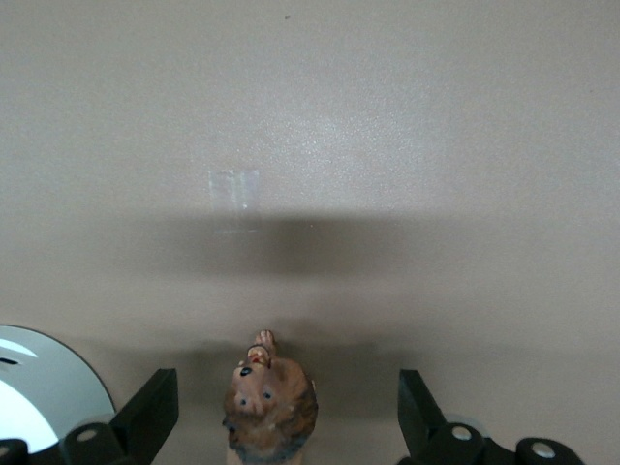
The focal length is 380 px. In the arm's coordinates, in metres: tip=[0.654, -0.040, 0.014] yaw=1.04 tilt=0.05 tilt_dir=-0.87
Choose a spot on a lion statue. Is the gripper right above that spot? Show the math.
Lion statue: at (268, 406)
Going straight down, the gripper lands at: (289, 378)
Error right in the image ≈ -0.004 m
Error up in the image ≈ 0.011 m (as if seen from straight overhead; perspective puts the point's pixel below the landing spot)
Image right, in the arm's axes = (cos(yaw), sin(yaw)) = (cos(1.04), sin(1.04)) = (0.506, 0.862)
Image up, in the arm's axes = (-sin(yaw), cos(yaw)) = (-0.862, 0.506)
Move = error right * image right + error up * image up = -0.004 * (0.506, 0.862) + 0.011 * (-0.862, 0.506) = (-0.012, 0.002) m
New position = tip + move = (0.654, -0.040) + (-0.012, 0.002) = (0.642, -0.038) m
Length of the move = sqrt((-0.012)^2 + 0.002^2) = 0.012 m
Lined up (within 0.02 m)? 0.012 < 0.02, so yes
